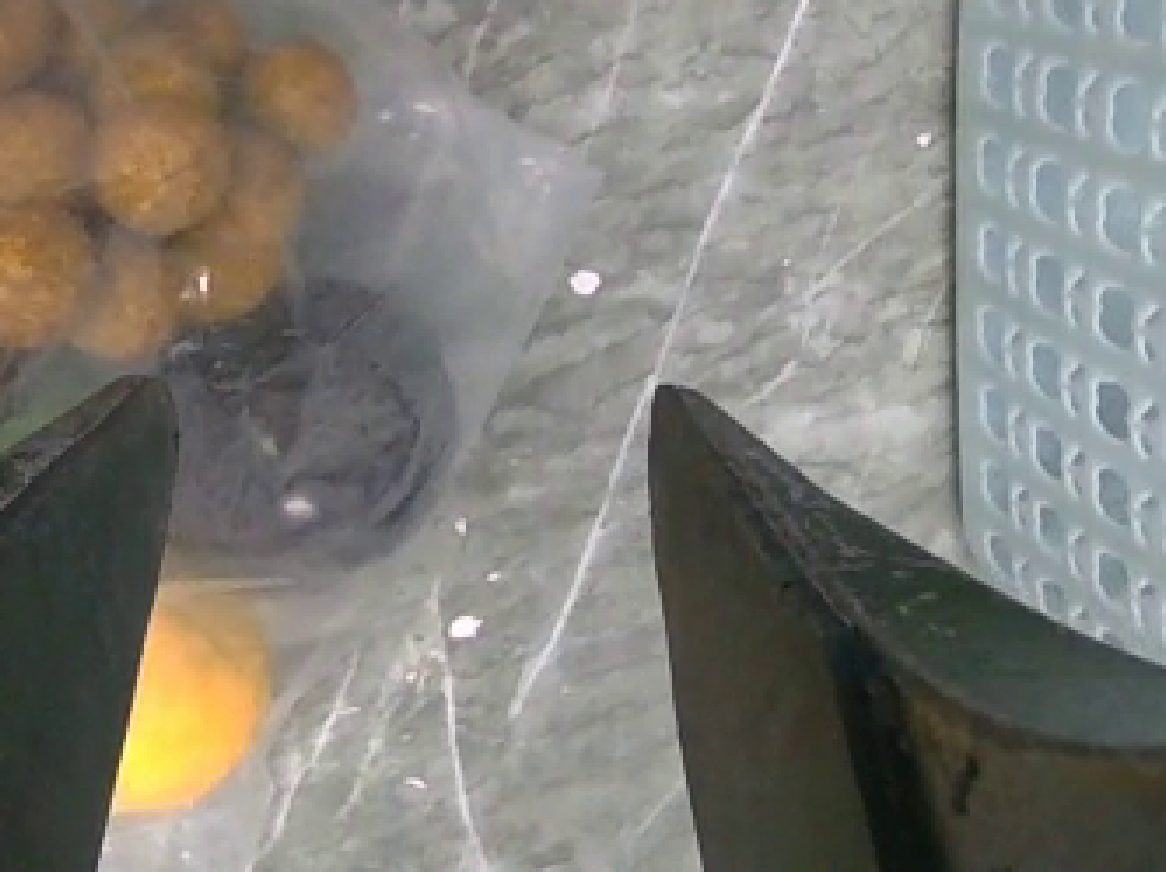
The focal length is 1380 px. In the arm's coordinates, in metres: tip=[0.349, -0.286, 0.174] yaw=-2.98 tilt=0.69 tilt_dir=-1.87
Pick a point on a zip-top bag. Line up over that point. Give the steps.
Zip-top bag: at (449, 187)
Spot straight below the gripper: (297, 226)
Offset right in the picture ≈ 0.052 m
Offset up in the picture ≈ -0.012 m, after correcting for the viewing angle (in raw pixels, the point is above the landing spot)
Picture right, in the arm's axes = (cos(yaw), sin(yaw)) = (cos(-2.98), sin(-2.98)) = (-0.987, -0.161)
Picture up, in the arm's axes = (-sin(yaw), cos(yaw)) = (0.161, -0.987)
Move = offset right × picture right + offset up × picture up = 0.052 × (-0.987, -0.161) + (-0.012) × (0.161, -0.987) = (-0.053, 0.003) m
New position = tip + move = (0.349, -0.286) + (-0.053, 0.003) = (0.296, -0.283) m
Length of the move = √((-0.053)² + 0.003²) = 0.053 m
Lined up to begin with (within 0.02 m)? 0.053 ≥ 0.02, so no
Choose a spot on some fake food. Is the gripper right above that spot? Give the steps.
Fake food: at (64, 131)
Spot straight below the gripper: (297, 226)
Offset right in the picture ≈ -0.036 m
Offset up in the picture ≈ 0.019 m
Picture right, in the arm's axes = (cos(yaw), sin(yaw)) = (cos(-2.98), sin(-2.98)) = (-0.987, -0.161)
Picture up, in the arm's axes = (-sin(yaw), cos(yaw)) = (0.161, -0.987)
Move = offset right × picture right + offset up × picture up = -0.036 × (-0.987, -0.161) + 0.019 × (0.161, -0.987) = (0.039, -0.013) m
New position = tip + move = (0.349, -0.286) + (0.039, -0.013) = (0.388, -0.299) m
Length of the move = √(0.039² + (-0.013)²) = 0.041 m
Lined up (within 0.02 m)? 0.041 ≥ 0.02, so no
